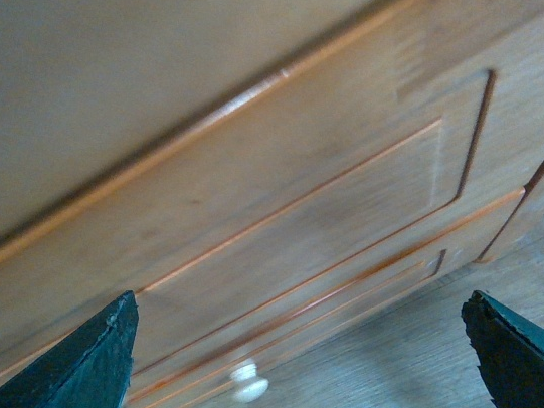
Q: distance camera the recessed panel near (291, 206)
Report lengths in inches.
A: About 3.6 inches from the camera.
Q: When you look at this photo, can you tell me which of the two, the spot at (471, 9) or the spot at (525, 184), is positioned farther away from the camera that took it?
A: Looks like the spot at (525, 184).
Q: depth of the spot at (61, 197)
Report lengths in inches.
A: Somewhere near 2.4 inches.
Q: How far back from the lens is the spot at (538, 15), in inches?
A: Depth: 2.9 inches.
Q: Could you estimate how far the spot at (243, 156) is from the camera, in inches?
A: Around 2.7 inches.
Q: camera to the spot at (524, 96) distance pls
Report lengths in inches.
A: Approximately 3.8 inches.
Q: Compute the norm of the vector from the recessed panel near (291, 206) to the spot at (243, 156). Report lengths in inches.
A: Best guess: 1.1 inches.
